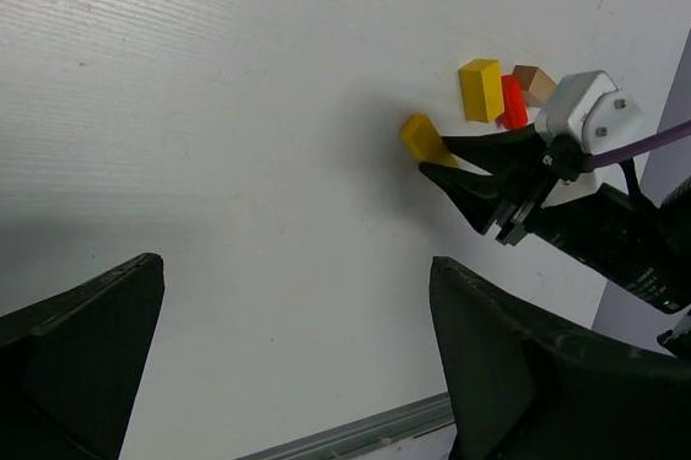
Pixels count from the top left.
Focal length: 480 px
**If this photo were placed immediately to the right of another photo, would the wood block located at (536, 85) be closer to the join than to this photo's outer edge?**
No

**Would lifting the small yellow block located at (480, 75) straight up in the picture leave it on the left side of the image?**
No

